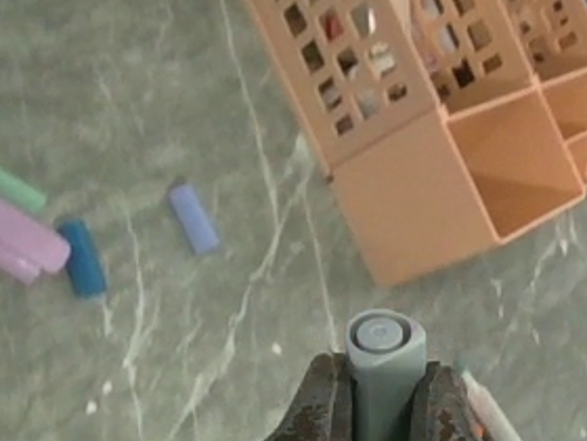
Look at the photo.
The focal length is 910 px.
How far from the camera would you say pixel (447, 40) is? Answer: 512 millimetres.
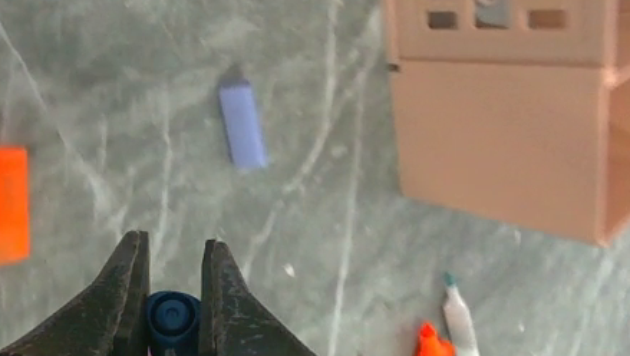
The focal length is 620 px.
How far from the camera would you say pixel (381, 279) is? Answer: 307 millimetres.
